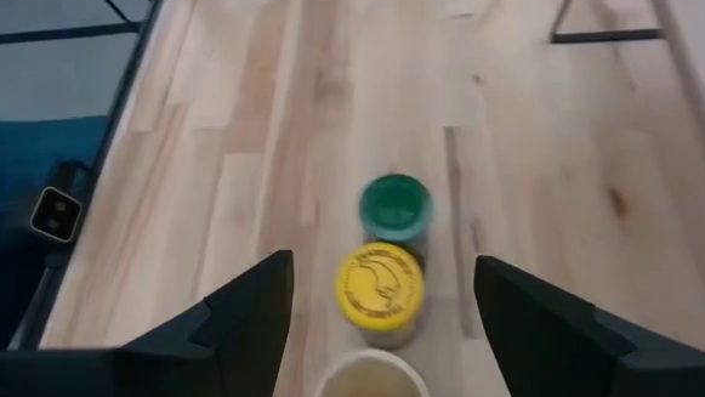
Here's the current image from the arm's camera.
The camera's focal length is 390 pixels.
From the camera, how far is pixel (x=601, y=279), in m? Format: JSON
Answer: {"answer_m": 0.300}
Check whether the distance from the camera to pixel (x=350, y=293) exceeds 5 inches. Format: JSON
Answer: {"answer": true}
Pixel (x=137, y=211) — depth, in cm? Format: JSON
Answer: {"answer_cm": 39.1}
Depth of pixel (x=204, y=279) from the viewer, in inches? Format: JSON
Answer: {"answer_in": 13.7}
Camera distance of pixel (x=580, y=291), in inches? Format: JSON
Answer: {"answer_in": 11.8}
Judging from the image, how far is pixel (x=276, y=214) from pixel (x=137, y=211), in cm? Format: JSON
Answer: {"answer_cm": 14.6}
